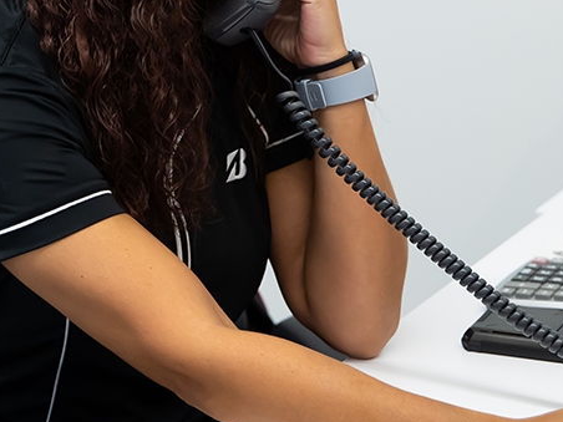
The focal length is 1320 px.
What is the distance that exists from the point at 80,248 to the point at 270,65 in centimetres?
41

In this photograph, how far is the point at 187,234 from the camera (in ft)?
4.37

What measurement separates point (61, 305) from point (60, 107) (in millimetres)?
186

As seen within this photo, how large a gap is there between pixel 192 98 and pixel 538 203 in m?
1.34

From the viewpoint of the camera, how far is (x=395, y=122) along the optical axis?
2.57 metres

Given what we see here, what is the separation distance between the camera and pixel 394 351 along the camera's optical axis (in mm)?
1303

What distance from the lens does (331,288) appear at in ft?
4.60

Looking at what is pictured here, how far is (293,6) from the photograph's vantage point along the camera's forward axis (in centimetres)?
148

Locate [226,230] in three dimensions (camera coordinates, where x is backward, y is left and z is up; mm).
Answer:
(-1387, 58, -20)

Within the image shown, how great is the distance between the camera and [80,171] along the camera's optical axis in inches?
44.6

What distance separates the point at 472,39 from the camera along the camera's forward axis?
97.2 inches

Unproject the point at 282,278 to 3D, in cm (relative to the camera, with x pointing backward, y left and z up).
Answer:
(-151, 0, -8)

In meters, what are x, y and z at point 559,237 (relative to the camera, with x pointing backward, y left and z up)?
(-1.55, -0.32, -0.03)

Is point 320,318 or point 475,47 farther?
point 475,47

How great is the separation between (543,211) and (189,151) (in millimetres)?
551

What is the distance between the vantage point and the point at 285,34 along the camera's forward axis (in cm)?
148

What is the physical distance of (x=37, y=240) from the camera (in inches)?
43.7

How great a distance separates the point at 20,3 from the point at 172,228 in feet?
0.87

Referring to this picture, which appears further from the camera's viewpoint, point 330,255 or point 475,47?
point 475,47

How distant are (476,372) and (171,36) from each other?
44cm
